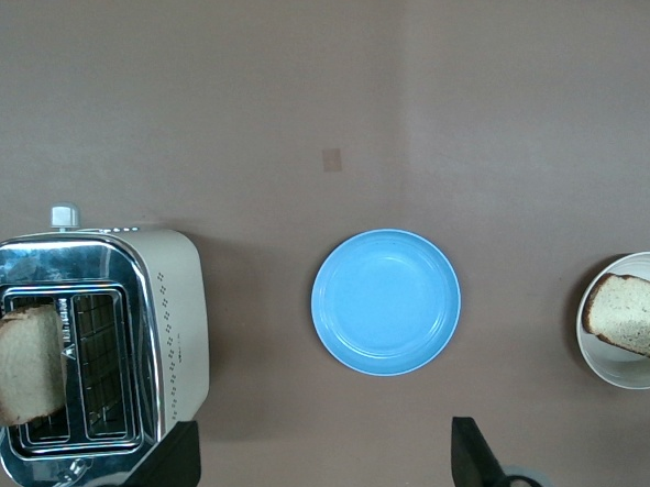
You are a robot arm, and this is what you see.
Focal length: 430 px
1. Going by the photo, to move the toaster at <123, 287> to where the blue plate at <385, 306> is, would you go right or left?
right
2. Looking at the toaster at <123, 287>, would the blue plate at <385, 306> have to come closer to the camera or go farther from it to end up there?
closer
